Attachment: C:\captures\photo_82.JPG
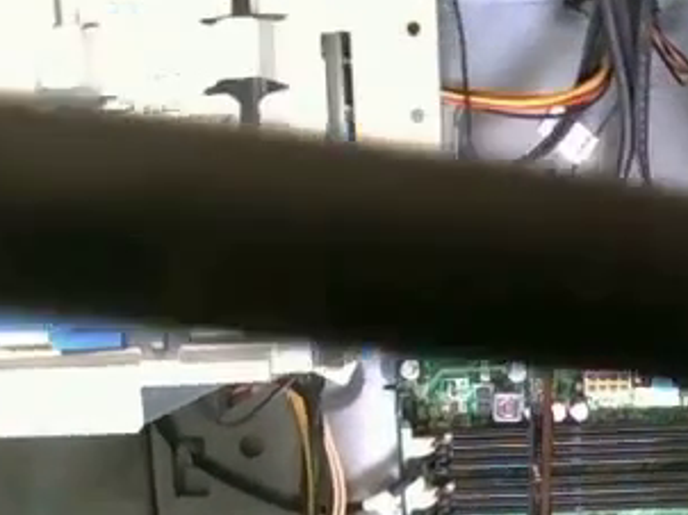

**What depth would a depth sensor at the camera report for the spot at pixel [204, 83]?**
22.7 centimetres

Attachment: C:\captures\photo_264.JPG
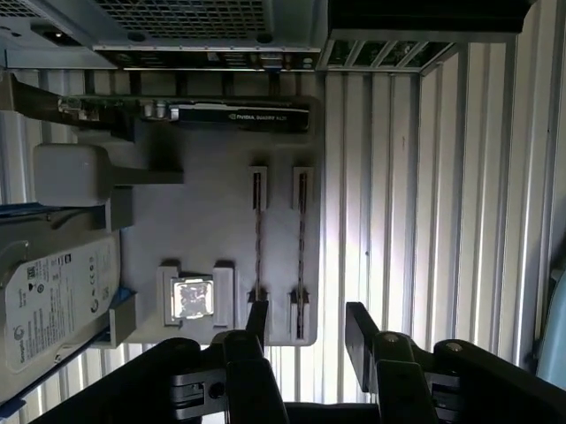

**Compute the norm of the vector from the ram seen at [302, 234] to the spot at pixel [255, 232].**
4.0 centimetres

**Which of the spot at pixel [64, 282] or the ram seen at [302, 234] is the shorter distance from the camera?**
The spot at pixel [64, 282]

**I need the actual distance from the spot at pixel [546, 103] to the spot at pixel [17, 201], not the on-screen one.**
46.8 centimetres

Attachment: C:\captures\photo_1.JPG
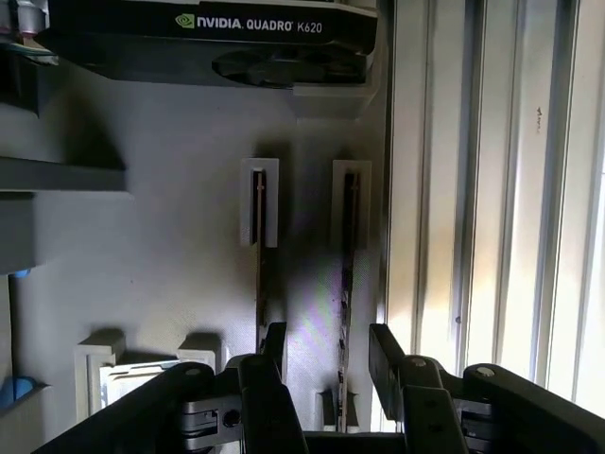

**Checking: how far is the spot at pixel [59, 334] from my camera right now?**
17.9 centimetres

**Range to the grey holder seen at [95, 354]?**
16.9 centimetres

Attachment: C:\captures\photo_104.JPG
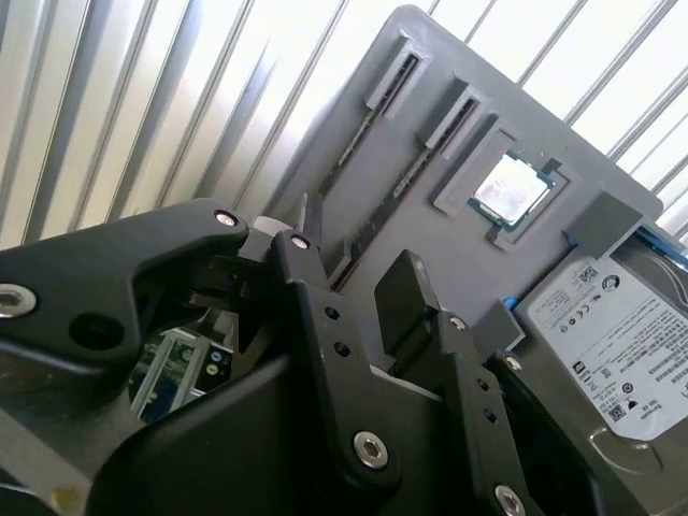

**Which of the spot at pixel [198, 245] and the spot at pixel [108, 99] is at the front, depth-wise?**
The spot at pixel [198, 245]

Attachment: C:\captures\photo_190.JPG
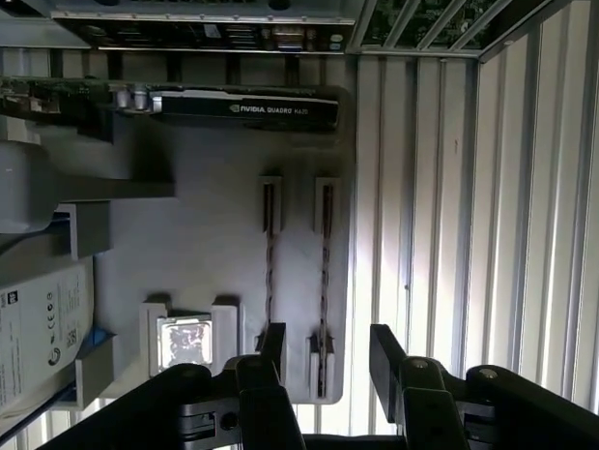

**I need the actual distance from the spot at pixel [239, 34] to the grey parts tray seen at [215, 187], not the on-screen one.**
9.3 centimetres

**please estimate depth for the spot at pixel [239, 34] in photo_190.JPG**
21.3 centimetres

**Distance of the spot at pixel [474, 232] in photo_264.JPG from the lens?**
30.7 centimetres

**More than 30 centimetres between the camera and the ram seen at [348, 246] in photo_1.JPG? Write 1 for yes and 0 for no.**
0

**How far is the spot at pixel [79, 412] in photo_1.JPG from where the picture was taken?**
17.2 centimetres

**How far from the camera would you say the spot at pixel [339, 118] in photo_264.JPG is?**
29.7 centimetres

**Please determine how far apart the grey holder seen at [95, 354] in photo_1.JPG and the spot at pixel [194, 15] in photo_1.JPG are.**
15.1 centimetres

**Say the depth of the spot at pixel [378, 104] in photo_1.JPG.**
16.7 centimetres

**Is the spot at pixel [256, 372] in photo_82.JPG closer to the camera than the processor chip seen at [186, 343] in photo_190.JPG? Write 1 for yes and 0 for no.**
1

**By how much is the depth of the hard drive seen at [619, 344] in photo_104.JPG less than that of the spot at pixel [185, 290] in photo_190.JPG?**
4.6 centimetres

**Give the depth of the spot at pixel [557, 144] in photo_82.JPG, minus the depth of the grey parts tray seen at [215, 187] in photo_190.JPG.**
8.7 centimetres

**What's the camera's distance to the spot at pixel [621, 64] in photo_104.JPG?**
22.6 centimetres

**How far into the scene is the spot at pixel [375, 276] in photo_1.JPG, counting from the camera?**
17.4 centimetres

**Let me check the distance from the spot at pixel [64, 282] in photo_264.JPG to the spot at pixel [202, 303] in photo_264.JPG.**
10.9 centimetres

